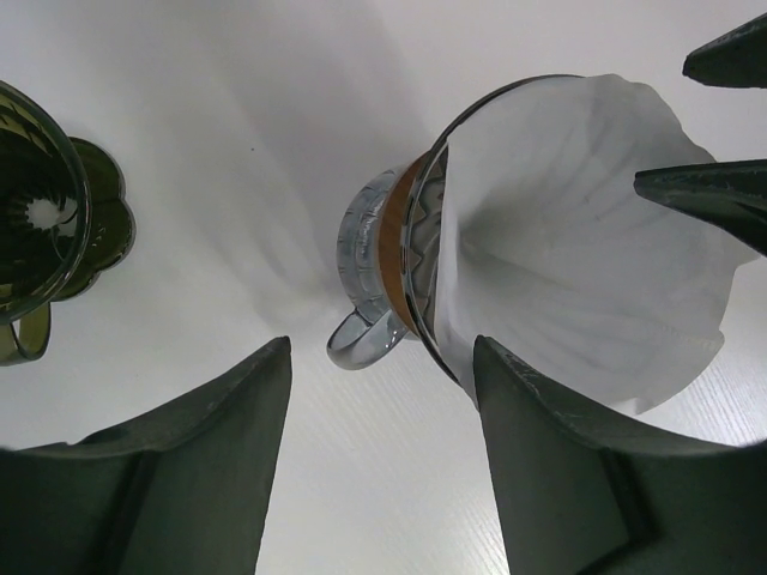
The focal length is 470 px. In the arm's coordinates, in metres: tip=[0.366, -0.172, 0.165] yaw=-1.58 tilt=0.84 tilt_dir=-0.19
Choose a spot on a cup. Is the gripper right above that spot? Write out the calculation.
Cup: at (46, 218)
Where the gripper would land: (337, 305)
Error right in the picture ≈ -0.162 m
Error up in the picture ≈ 0.054 m
Picture right, in the arm's axes = (cos(yaw), sin(yaw)) = (cos(-1.58), sin(-1.58)) = (-0.009, -1.000)
Picture up, in the arm's axes = (-sin(yaw), cos(yaw)) = (1.000, -0.009)
Move = error right × picture right + error up × picture up = -0.162 × (-0.009, -1.000) + 0.054 × (1.000, -0.009) = (0.055, 0.162) m
Target = tip + move = (0.366, -0.172) + (0.055, 0.162) = (0.421, -0.010) m
Length of the move = √(0.055² + 0.162²) = 0.171 m
Lined up (within 0.02 m)? 0.171 ≥ 0.02, so no
